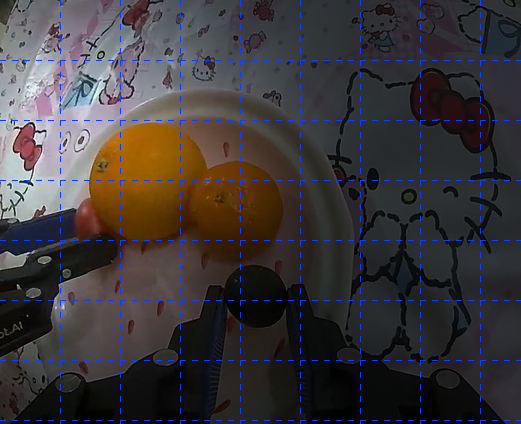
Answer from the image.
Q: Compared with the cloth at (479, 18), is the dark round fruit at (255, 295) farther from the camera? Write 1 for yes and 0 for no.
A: 0
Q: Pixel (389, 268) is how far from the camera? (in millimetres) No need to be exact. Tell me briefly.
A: Approximately 125 millimetres.
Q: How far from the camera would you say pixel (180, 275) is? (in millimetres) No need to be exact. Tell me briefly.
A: Depth: 170 millimetres.
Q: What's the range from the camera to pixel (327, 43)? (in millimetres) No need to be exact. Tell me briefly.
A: Looks like 168 millimetres.
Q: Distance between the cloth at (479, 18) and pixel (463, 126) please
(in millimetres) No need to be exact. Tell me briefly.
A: Best guess: 80 millimetres.
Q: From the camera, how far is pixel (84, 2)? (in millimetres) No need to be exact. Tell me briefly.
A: 294 millimetres from the camera.
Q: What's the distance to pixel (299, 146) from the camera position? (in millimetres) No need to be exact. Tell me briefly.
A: About 144 millimetres from the camera.
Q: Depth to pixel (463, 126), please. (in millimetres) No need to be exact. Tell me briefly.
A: Roughly 122 millimetres.
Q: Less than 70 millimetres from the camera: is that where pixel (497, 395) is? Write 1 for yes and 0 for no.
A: 0
